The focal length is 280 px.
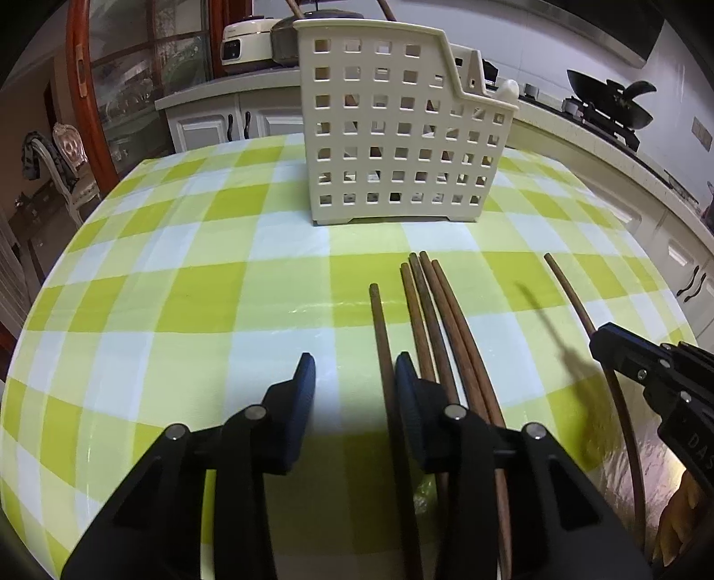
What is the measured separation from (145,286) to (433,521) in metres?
0.230

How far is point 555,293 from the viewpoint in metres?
0.170

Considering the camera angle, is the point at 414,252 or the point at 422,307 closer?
the point at 422,307

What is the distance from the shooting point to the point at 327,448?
107 mm

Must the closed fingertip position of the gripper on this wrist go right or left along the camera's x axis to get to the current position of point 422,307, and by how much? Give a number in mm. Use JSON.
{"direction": "right", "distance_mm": 39}

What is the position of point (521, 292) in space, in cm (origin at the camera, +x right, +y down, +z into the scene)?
(11.7, -0.1, 16.9)

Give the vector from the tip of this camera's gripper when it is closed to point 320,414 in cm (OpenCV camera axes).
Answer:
(-1.6, 2.1, -1.3)

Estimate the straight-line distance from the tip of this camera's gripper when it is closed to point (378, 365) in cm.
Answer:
1.2

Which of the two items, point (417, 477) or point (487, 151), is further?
point (487, 151)

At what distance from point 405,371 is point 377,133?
140mm

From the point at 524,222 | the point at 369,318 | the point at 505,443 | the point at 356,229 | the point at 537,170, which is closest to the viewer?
the point at 505,443

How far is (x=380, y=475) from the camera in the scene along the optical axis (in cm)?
10.0

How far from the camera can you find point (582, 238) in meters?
0.225

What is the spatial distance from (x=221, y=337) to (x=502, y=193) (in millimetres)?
304

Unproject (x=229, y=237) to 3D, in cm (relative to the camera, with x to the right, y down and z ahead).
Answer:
(-10.0, -4.5, 19.8)

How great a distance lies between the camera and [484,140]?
0.157 m

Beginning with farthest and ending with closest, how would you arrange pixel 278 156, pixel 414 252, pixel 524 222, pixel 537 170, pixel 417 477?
pixel 537 170 → pixel 278 156 → pixel 524 222 → pixel 414 252 → pixel 417 477

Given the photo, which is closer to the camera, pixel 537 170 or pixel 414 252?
pixel 414 252

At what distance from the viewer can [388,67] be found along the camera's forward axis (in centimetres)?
11.7

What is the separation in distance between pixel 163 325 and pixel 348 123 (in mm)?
172

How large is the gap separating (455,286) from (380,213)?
7.9cm

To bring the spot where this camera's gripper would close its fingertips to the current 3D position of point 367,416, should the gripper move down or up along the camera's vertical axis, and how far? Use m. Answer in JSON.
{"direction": "down", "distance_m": 0.022}

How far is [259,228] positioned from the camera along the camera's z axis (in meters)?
0.204

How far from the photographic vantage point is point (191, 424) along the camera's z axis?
10.7 centimetres

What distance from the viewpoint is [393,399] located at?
123 mm

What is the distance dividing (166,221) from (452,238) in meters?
0.261

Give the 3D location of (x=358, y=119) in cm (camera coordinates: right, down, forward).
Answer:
(0.1, -10.6, 14.3)
